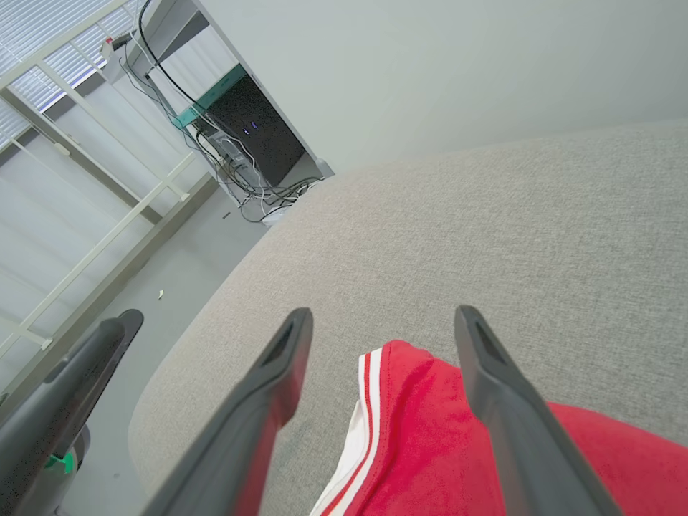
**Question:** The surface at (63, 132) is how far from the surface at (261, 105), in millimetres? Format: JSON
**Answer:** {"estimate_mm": 1710}

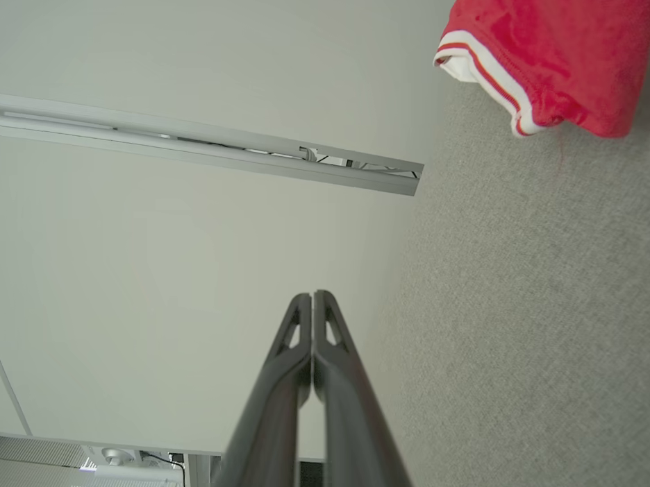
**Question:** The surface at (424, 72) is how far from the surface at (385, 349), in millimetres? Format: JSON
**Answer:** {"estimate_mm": 506}

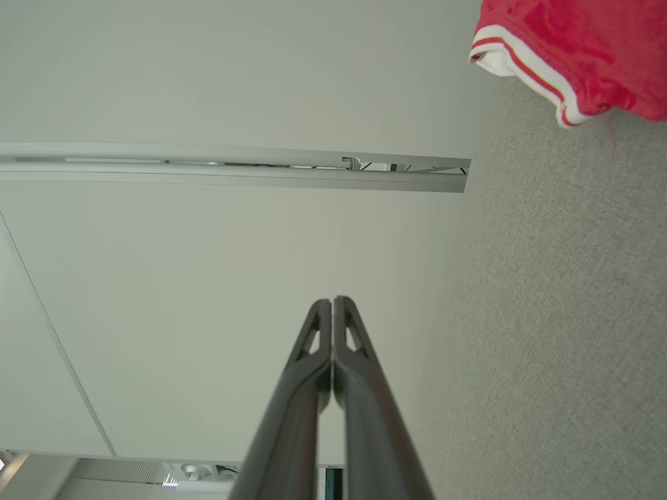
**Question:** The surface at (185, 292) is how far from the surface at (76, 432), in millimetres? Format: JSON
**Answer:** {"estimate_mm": 698}

